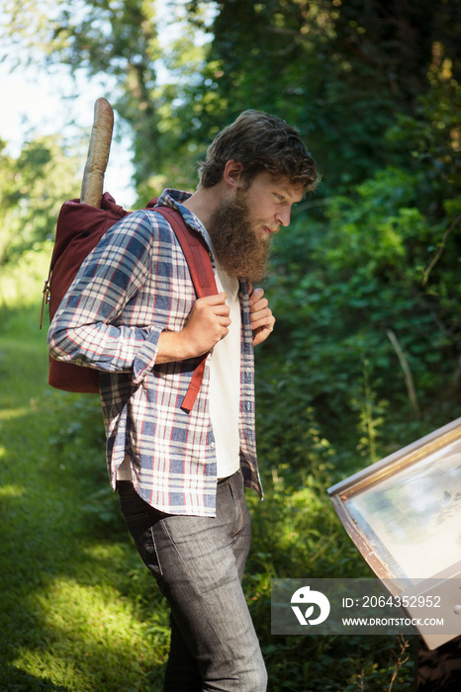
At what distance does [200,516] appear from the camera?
5.47 feet

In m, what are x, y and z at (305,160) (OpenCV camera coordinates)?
(0.23, -0.56, 1.88)

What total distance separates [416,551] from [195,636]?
63 centimetres

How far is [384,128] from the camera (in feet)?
24.1

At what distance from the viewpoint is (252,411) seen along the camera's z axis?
2057 mm

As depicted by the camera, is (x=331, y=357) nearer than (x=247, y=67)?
Yes

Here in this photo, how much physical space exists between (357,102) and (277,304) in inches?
117

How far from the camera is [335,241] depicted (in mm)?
6508

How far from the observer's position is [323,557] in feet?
11.0

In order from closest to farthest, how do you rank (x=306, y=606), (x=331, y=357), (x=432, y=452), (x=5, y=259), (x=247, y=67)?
(x=432, y=452), (x=306, y=606), (x=331, y=357), (x=247, y=67), (x=5, y=259)

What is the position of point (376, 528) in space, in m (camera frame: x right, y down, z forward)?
(0.41, 0.52, 1.76)

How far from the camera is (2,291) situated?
44.6ft

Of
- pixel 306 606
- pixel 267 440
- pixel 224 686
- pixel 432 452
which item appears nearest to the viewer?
pixel 224 686

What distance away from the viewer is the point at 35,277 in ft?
45.4

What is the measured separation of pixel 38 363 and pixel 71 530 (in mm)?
5902

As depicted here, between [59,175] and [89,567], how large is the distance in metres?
12.1

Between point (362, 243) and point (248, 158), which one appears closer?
point (248, 158)

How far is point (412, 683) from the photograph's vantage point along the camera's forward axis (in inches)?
99.3

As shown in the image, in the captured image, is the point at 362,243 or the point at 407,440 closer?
the point at 407,440

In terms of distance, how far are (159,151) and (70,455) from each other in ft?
31.8

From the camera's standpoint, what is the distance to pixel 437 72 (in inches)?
271

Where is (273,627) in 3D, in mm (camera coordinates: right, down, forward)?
(202, 1319, 2910)

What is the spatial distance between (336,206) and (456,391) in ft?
7.76
